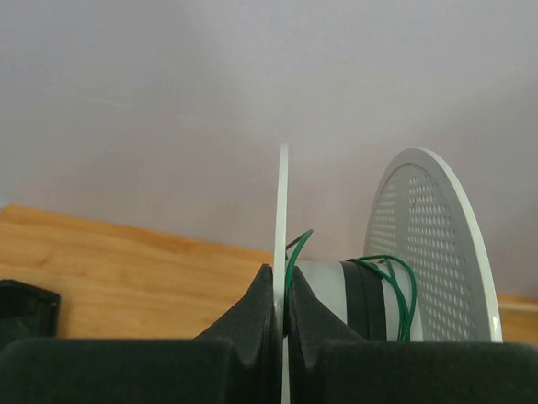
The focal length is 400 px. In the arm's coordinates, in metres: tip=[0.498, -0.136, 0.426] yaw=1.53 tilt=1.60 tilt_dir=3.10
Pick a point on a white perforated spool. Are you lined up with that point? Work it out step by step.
White perforated spool: pixel (422, 227)
Going straight down, the gripper lands: below the image
Gap right in the image ≈ 0.062 m
Gap up in the image ≈ 0.031 m
Image right, in the arm's axes = (cos(yaw), sin(yaw)) = (cos(1.53), sin(1.53)) = (0.041, 0.999)
Image up, in the arm's axes = (-sin(yaw), cos(yaw)) = (-0.999, 0.041)
Move = gap right × image right + gap up × image up = 0.062 × (0.041, 0.999) + 0.031 × (-0.999, 0.041) = (-0.028, 0.063) m
Goal = tip + move = (0.498, -0.136) + (-0.028, 0.063) = (0.470, -0.073) m
Distance to move = √((-0.028)² + 0.063²) = 0.069 m
Lined up (within 0.02 m)? 0.069 ≥ 0.02, so no
